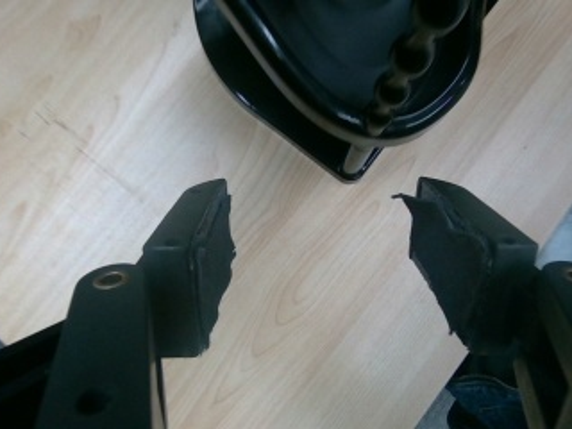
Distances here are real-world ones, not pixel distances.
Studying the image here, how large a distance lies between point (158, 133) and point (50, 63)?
0.114 metres

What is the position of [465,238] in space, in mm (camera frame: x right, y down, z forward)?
(39, 5, 83)

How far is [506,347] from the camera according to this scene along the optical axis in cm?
8.1

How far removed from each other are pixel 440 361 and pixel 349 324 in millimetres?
75

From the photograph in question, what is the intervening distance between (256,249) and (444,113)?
0.169m

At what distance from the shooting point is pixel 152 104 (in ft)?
1.077

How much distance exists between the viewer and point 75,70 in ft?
1.094

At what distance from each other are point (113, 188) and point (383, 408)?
274mm

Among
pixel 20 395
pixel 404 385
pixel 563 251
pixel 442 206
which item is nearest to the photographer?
pixel 20 395

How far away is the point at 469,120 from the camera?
0.319 meters

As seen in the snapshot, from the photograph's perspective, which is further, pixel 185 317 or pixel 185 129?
pixel 185 129

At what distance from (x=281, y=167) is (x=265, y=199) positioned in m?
0.030

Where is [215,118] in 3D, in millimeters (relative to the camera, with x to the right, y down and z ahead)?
(-59, -80, 325)

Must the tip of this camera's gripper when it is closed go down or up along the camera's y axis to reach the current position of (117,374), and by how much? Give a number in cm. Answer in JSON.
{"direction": "down", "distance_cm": 2.0}

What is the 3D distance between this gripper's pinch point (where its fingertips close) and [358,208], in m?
0.206

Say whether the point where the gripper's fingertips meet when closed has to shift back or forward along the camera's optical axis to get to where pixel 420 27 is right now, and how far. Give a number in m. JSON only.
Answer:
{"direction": "forward", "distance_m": 0.018}

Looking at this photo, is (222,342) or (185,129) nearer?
(222,342)

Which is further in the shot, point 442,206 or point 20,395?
point 442,206

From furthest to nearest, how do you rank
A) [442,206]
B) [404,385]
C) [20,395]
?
[404,385] > [442,206] > [20,395]

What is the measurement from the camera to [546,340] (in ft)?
0.230

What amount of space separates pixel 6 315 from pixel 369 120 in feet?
1.023

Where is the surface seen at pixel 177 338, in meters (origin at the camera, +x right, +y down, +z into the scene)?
(-0.022, 0.026, 0.081)

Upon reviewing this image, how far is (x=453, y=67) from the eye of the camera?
212 mm

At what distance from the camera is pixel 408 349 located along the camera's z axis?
0.295 m

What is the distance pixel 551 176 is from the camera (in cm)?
31.1

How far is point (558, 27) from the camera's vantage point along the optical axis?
0.329 m

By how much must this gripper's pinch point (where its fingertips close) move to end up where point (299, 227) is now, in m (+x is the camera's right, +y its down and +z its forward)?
(-0.002, 0.009, 0.200)
